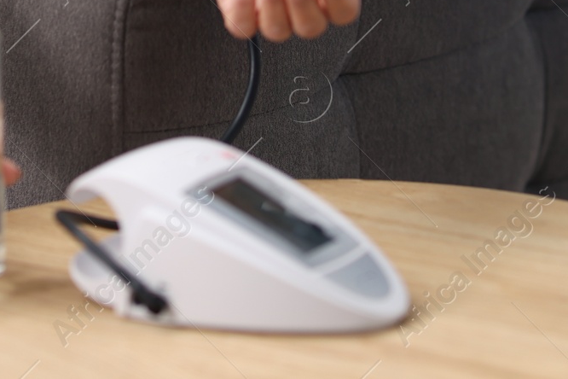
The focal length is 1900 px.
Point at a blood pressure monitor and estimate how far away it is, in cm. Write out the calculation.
Pixel: (228, 247)
Edge pixels: (61, 214), (408, 294)
Apparent size = √((408 - 61)² + (294 - 214)²) = 356 px
Actual size ≈ 16.5 cm
Distance = focal length × actual size / apparent size = 1900 × 16.5 / 356 = 88.1 cm
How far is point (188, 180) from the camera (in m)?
0.898
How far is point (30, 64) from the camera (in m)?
1.150
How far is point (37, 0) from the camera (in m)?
1.133
